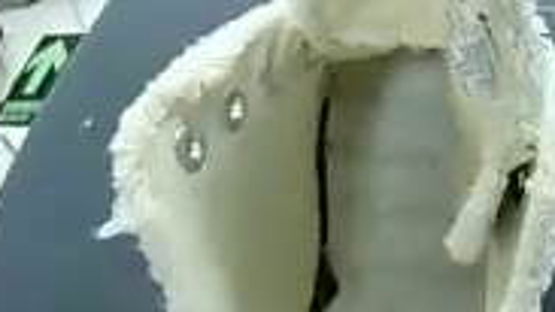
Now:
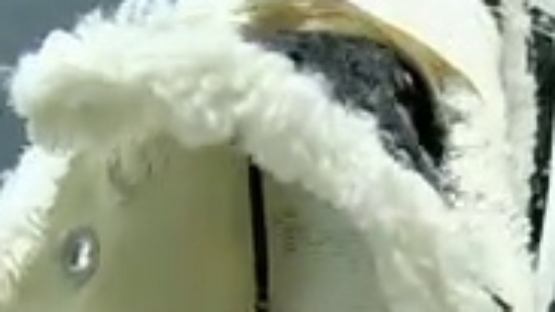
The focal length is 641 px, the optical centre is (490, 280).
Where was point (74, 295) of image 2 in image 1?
[224, 135]
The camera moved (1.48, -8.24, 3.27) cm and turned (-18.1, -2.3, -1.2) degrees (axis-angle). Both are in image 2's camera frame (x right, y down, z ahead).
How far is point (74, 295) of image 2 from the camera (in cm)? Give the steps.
Same point in image 1: (224, 135)
Lens distortion: too large to triangulate
Depth: about 9.5 cm
